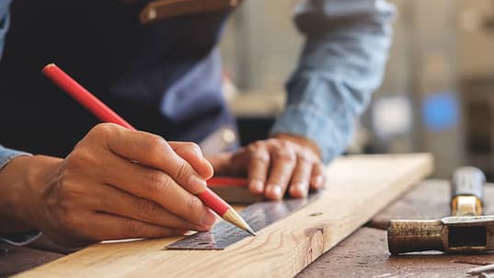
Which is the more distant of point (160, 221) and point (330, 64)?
Point (330, 64).
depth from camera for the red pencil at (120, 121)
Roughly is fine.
31 in.
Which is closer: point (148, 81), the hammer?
The hammer.
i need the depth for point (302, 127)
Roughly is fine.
39 in.
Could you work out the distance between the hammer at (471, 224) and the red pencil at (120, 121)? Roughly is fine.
10 in.
